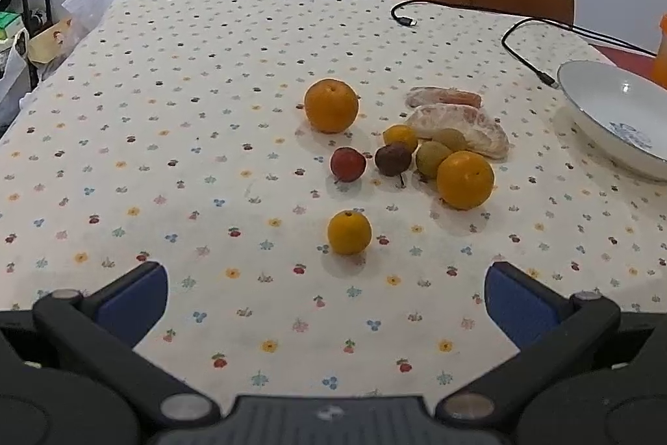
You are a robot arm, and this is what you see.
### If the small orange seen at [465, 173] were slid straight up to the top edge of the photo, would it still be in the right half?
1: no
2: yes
2

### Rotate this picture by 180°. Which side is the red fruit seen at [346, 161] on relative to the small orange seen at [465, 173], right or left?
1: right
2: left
1

